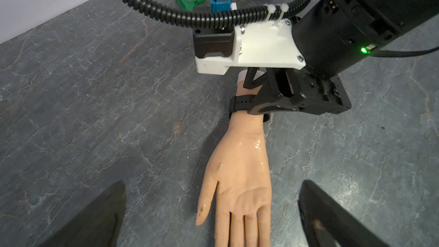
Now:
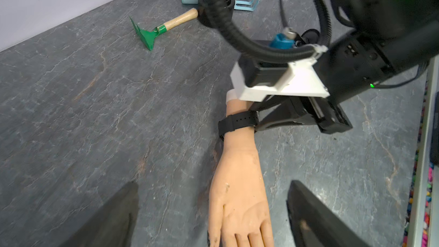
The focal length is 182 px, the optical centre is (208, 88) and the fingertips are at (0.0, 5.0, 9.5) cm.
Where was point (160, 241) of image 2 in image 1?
[191, 195]
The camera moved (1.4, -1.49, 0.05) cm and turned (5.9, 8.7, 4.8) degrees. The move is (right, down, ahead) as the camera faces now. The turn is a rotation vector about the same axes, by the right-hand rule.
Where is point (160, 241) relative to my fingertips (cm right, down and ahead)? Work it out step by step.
In image 1: (191, 195)
Lens distortion: small, but non-square pixels can throw off triangulation
Depth ≈ 22.9 cm
Right of the camera ≈ -6.1 cm
Down from the camera ≈ 18.1 cm
From the fingertips = (right, down, depth) - fingertips = (-6.1, 18.1, 22.9) - (0.0, 5.0, 9.5) = (-6.1, 13.1, 13.4) cm
Between the fingers? no
